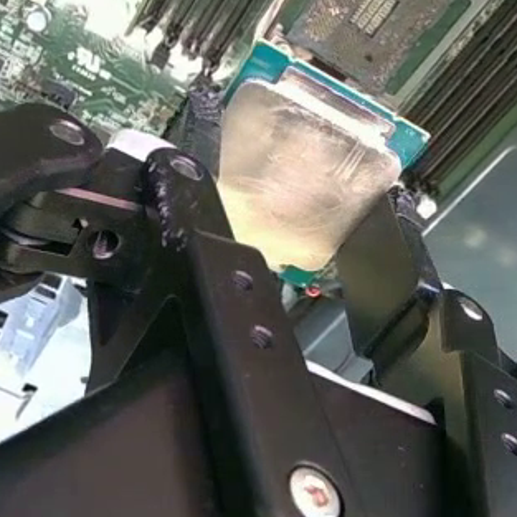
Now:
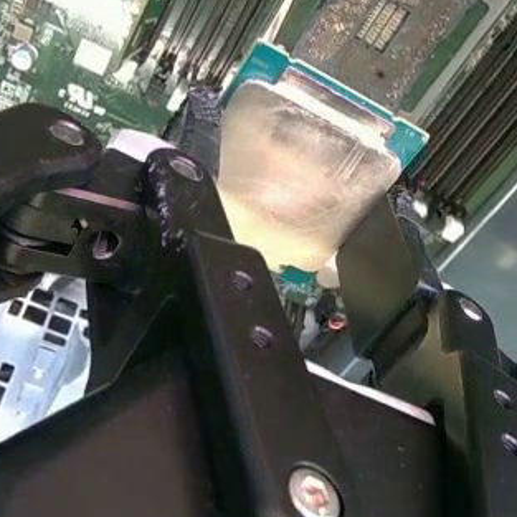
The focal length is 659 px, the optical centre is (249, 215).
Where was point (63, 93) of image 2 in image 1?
[72, 56]
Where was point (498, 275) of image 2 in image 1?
[466, 252]
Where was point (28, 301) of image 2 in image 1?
hidden
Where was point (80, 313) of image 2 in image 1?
hidden
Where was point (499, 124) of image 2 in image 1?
[474, 112]
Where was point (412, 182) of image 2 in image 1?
hidden
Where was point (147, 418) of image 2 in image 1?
on the gripper
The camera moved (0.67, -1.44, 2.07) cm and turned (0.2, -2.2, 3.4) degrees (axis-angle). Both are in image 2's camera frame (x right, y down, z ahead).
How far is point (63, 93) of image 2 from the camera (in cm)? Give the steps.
Same point in image 1: (72, 56)
Lens distortion: small
Corrected for the turn = (72, 56) rotated by (-0.2, 2.2, -3.4) degrees = (90, 70)
Shift in x = 90 - 63 = 27 px
Pixels from centre = 90 - 249 = -159 px
Depth = (focal length * move right - pixels from centre * move ahead) / shift = (659 * 0.67 - (-159) * 2.07) / 27 = (441.53 - (-329.13)) / 27 = 770.66 / 27 = 28.5 cm
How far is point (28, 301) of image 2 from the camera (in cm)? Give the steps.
Same point in image 1: hidden, so can't triangulate
Depth by eye: about 33.7 cm
